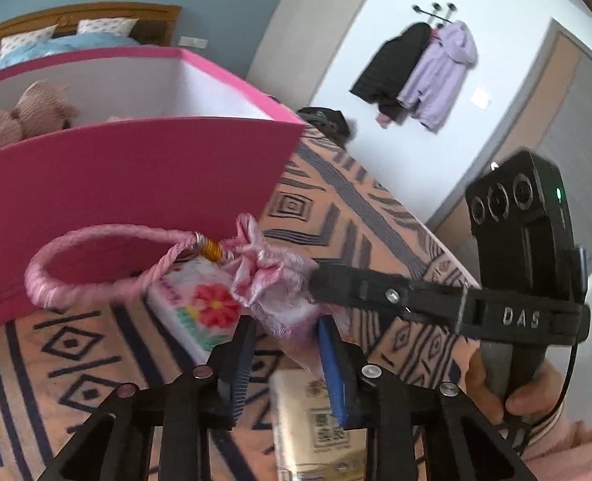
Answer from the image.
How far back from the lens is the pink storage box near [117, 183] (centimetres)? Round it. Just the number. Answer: 9
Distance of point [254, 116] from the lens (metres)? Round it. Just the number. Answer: 0.19
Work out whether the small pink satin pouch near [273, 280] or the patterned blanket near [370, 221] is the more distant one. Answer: patterned blanket
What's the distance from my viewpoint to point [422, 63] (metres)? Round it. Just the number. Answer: 1.01
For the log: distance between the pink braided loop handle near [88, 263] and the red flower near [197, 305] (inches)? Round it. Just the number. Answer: 3
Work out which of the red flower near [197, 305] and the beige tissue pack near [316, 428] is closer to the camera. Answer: beige tissue pack
